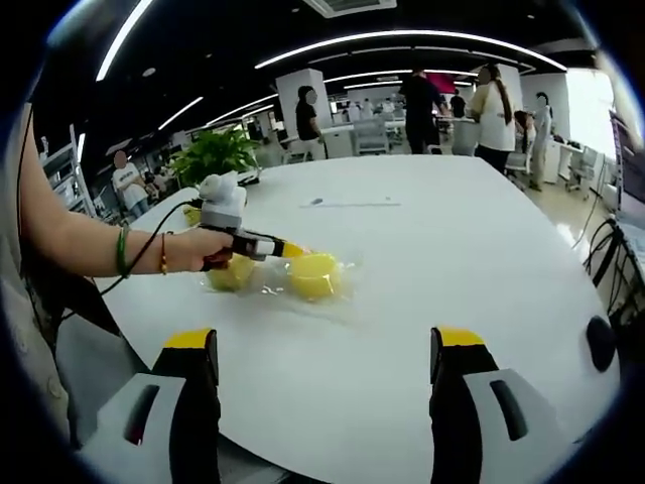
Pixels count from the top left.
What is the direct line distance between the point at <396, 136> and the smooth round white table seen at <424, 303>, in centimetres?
334.2

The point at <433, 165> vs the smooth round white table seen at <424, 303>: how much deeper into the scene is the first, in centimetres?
50.4

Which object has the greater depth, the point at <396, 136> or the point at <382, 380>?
point at <396, 136>

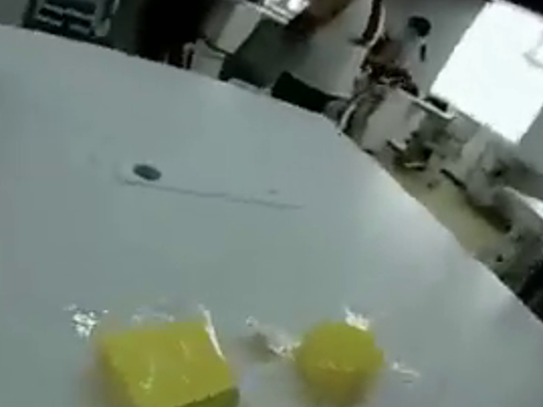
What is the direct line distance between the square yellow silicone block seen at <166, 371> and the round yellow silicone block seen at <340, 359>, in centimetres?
16.1

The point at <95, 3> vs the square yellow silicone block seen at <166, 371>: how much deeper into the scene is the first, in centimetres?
231.1

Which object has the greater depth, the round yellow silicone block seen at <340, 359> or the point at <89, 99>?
point at <89, 99>

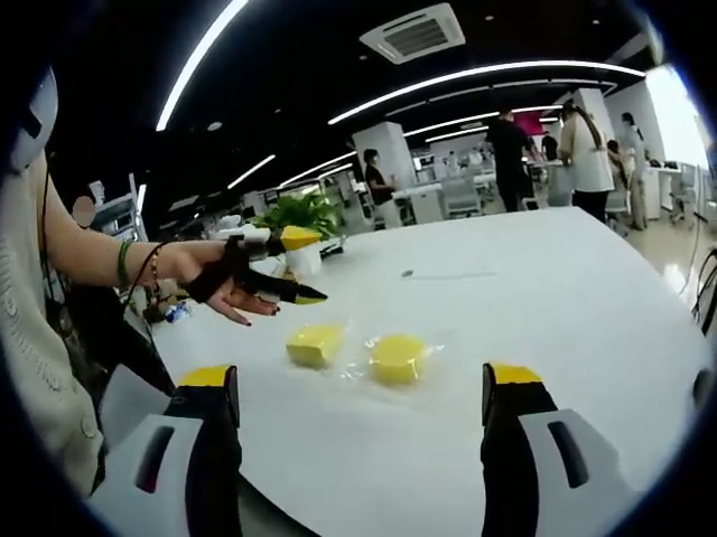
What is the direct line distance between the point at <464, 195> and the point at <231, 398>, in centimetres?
325.1

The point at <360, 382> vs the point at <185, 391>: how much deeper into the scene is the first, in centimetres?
25.6

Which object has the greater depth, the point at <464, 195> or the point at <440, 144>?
point at <440, 144>

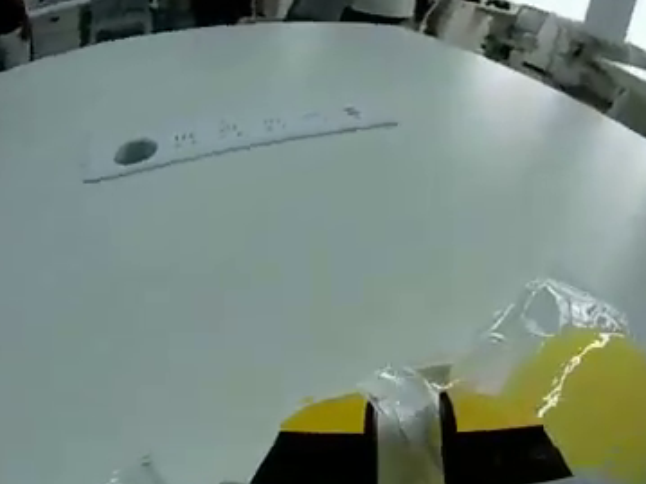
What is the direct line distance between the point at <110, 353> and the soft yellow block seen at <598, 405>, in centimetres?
19.7

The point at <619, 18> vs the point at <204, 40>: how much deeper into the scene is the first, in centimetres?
220.6

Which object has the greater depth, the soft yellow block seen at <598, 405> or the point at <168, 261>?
point at <168, 261>

